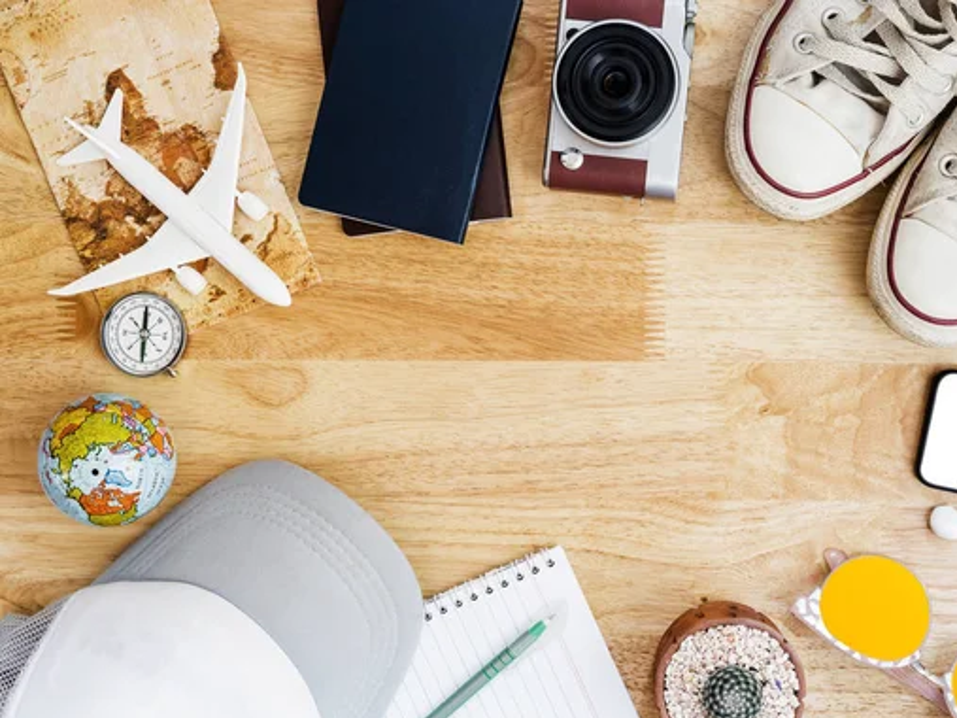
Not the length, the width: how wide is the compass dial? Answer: 0.042m or so.
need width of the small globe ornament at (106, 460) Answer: Probably around 0.066m.
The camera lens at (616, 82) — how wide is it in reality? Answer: Something like 0.060m.
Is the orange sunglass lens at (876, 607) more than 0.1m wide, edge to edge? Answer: no
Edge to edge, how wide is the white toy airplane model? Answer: 0.146m wide.
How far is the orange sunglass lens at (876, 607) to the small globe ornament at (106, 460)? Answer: ~0.388m
